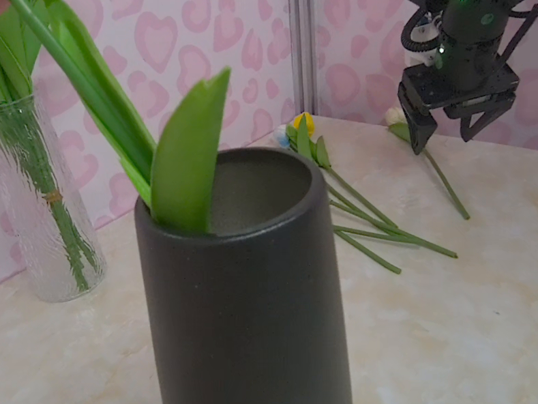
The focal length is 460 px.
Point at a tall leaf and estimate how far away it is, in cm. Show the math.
Location: (190, 136)
Edges: (158, 143), (217, 151)
Size in the image = √((217 - 158)² + (151 - 143)²) = 60 px
Real size ≈ 1.6 cm
Depth = focal length × real size / size in the image = 460 × 1.6 / 60 = 12.3 cm
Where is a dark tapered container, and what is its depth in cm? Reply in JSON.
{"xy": [245, 296], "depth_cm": 14.4}
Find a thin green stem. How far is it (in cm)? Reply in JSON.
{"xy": [385, 267], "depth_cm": 45.3}
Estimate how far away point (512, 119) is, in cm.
65.0
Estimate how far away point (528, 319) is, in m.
0.369
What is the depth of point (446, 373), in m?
0.342
